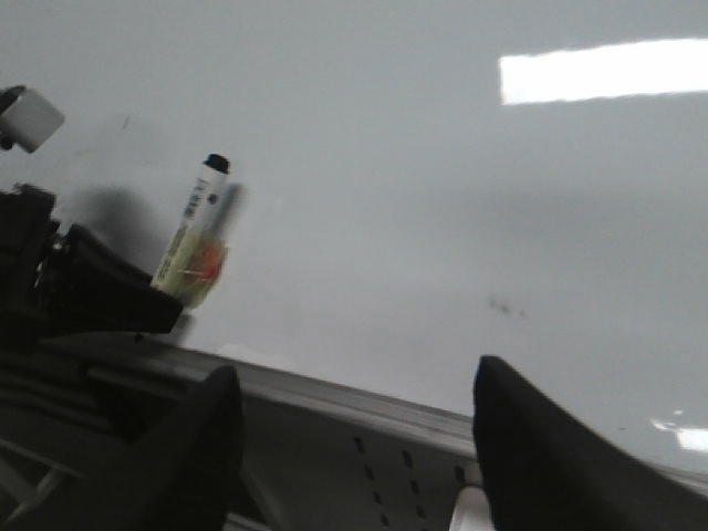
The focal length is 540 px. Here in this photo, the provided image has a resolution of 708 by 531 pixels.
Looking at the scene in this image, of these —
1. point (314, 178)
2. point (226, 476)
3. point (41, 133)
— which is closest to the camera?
point (226, 476)

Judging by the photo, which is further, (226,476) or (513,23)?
(513,23)

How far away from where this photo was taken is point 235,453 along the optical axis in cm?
10.7

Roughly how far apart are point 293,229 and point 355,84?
9.4 centimetres

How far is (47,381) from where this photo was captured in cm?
57.1

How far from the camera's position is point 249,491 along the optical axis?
55.9 centimetres

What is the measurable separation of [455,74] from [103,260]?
22.3 cm

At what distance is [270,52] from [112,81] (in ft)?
0.44

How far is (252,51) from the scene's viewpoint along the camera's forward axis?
35.6cm

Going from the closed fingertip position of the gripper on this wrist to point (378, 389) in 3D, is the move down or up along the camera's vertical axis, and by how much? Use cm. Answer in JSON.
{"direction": "down", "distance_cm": 4.1}

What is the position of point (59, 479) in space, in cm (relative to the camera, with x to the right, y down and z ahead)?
(-70.1, 52.7, 127.7)

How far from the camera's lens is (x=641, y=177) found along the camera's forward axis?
10.10 inches

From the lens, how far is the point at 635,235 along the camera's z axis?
0.25 metres

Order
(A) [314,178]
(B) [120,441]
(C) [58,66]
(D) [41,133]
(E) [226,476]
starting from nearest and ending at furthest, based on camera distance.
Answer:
(E) [226,476] → (D) [41,133] → (A) [314,178] → (C) [58,66] → (B) [120,441]

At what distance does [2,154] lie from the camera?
17.37 inches

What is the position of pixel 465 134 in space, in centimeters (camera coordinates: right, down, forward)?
(5.7, -6.5, 29.3)

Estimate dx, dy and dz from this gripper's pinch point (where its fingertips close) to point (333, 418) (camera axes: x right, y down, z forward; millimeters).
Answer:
(-14, 58, 178)

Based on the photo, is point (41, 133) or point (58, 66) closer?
point (41, 133)

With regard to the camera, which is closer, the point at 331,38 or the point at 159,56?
the point at 331,38

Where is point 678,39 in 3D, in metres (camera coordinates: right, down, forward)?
(0.152, -0.102, 0.260)

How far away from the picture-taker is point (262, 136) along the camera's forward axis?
34.5 cm

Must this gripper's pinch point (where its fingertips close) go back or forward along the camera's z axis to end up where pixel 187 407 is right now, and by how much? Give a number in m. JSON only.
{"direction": "back", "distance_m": 0.025}

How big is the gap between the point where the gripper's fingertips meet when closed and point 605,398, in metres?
0.18

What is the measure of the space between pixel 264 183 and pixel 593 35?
0.20m

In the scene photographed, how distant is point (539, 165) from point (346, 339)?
5.44 inches

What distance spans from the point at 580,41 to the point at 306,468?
0.39 m

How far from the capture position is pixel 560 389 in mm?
257
